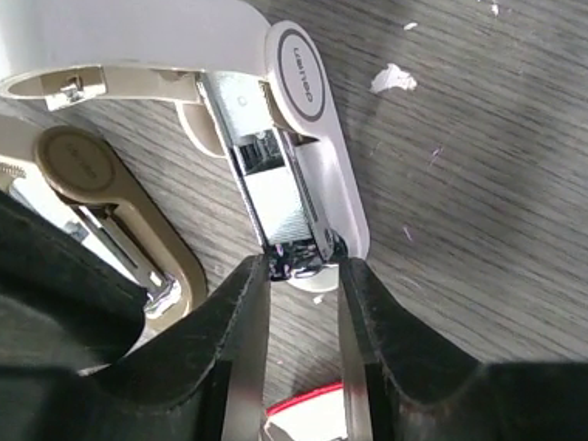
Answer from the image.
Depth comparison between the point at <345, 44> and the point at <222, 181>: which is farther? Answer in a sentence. It would be the point at <222, 181>.
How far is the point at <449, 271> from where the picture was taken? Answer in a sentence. The depth is 0.149 m.
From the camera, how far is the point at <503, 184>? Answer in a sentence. I'd estimate 0.137 m.
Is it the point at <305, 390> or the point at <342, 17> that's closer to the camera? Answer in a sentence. The point at <342, 17> is in front.
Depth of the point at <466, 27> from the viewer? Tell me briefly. Depth: 0.129 m.
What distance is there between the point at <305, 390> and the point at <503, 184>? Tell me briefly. About 0.084 m.
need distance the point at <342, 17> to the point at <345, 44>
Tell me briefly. Somewhere around 0.006 m.
